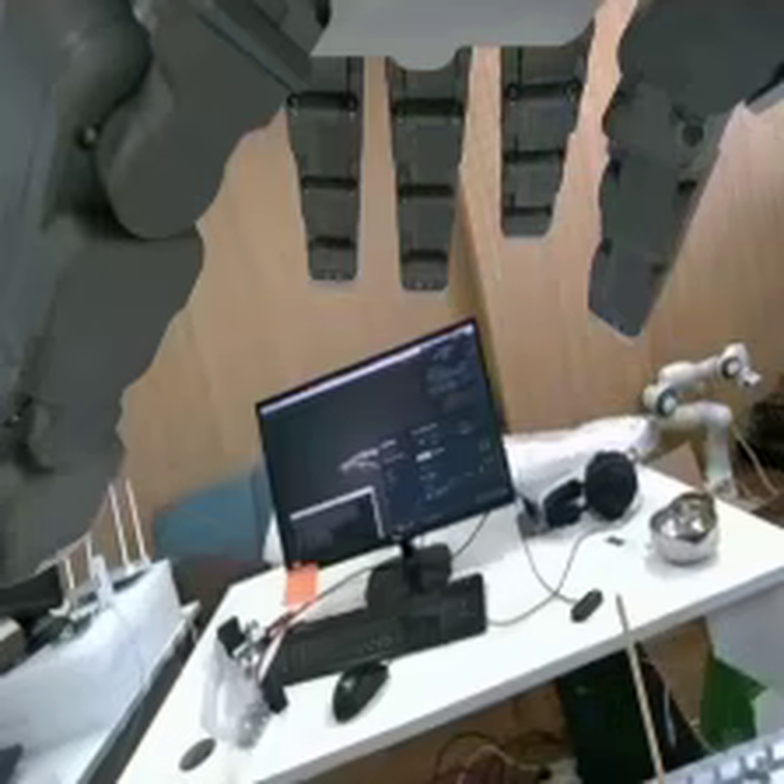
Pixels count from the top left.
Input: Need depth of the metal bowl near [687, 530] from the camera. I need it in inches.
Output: 32.5 inches or so.
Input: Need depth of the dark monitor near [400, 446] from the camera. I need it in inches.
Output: 43.1 inches or so.
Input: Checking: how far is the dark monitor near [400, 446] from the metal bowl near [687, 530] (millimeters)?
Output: About 571 millimeters apart.
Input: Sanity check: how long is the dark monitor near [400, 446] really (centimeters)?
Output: Estimated 52.5 centimeters.
